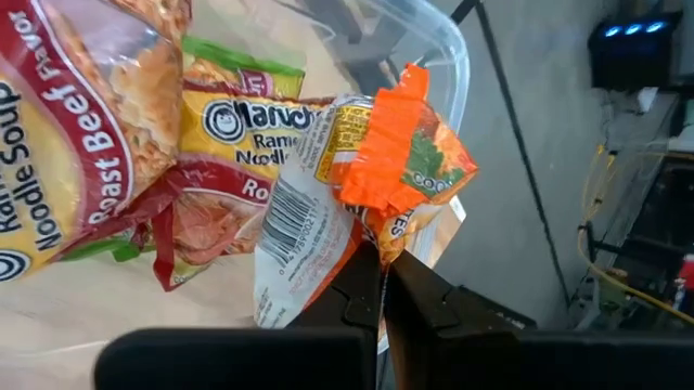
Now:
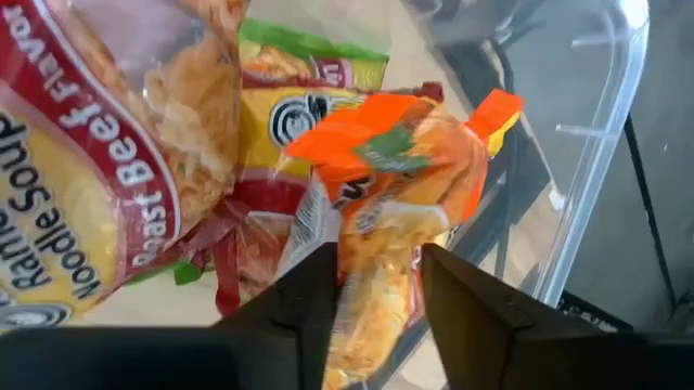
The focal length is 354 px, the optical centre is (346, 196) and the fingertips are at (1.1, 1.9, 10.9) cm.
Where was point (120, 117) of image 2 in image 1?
[89, 96]
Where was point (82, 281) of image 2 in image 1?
[45, 232]
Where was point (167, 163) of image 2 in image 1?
[124, 134]
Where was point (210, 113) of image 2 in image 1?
[160, 99]
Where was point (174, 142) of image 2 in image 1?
[130, 119]
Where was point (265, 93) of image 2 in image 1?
[199, 94]
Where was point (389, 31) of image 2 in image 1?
[304, 51]
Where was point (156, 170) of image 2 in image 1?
[115, 140]
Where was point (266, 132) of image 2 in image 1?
[200, 123]
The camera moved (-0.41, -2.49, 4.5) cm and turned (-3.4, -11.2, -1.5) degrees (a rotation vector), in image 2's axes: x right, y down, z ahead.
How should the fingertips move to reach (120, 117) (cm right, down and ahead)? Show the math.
In image 1: (89, 96)
Lens distortion: small
With the camera's turn undone = (89, 96) rotated by (3.4, 11.2, 1.5) degrees = (182, 80)
Parallax in x = 182 - 120 = 62 px
Pixels from centre = 182 - 346 = -164 px
Depth = (focal length · move right - pixels from centre · move ahead) / parallax = (354 · (-0.41) - (-164) · 4.5) / 62 = (-145.14 - (-738)) / 62 = 592.86 / 62 = 9.6 cm
Right of the camera = (x - centre x) · depth / focal length = (120 - 346) · 9.6 / 354 = -6.1 cm
Down from the camera = (y - centre y) · depth / focal length = (117 - 196) · 9.6 / 354 = -2.1 cm
From the fingertips = (right, down, depth) - fingertips = (-6.1, -2.1, 9.6) - (1.1, 1.9, 10.9) = (-7.2, -4.0, -1.3) cm
Between the fingers? no
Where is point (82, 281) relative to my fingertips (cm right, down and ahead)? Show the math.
In image 1: (45, 232)
Lens distortion: small
With the camera's turn undone = (45, 232) rotated by (3.4, 11.2, 1.5) degrees = (149, 202)
Parallax in y = 202 - 281 = -79 px
Pixels from centre = 202 - 196 = 6 px
Depth = (focal length · move down - pixels from centre · move ahead) / parallax = (354 · (-2.49) - 6 · 4.5) / (-79) = (-881.46 - 27) / (-79) = -908.46 / (-79) = 11.5 cm
Right of the camera = (x - centre x) · depth / focal length = (82 - 346) · 11.5 / 354 = -8.6 cm
Down from the camera = (y - centre y) · depth / focal length = (281 - 196) · 11.5 / 354 = 2.8 cm
From the fingertips = (right, down, depth) - fingertips = (-8.6, 2.8, 11.5) - (1.1, 1.9, 10.9) = (-9.7, 0.9, 0.6) cm
Between the fingers? no
